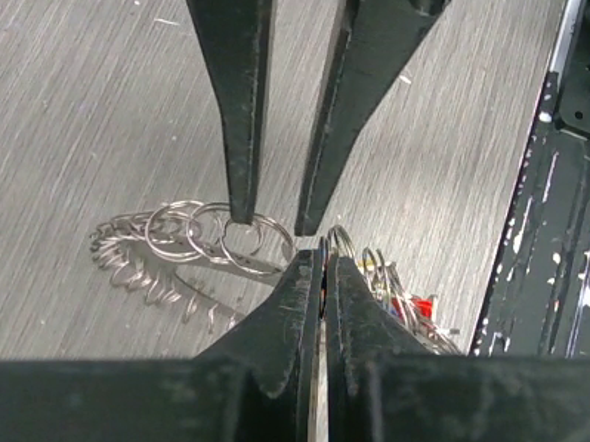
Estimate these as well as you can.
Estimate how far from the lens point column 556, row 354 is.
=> 368 mm
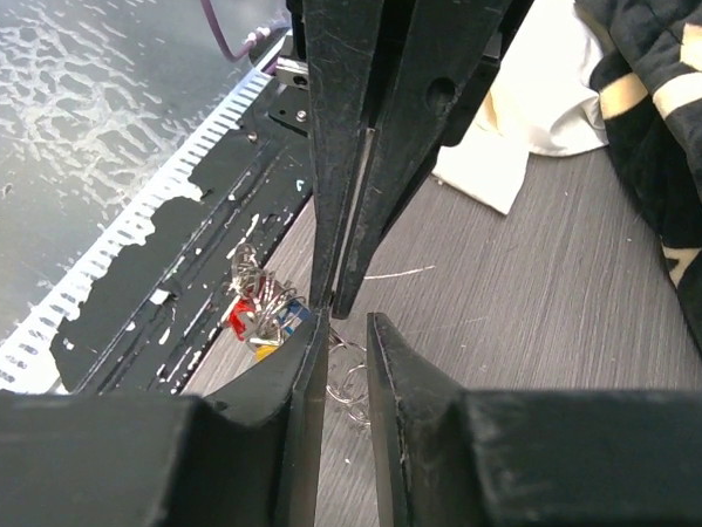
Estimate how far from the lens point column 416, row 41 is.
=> 114 mm
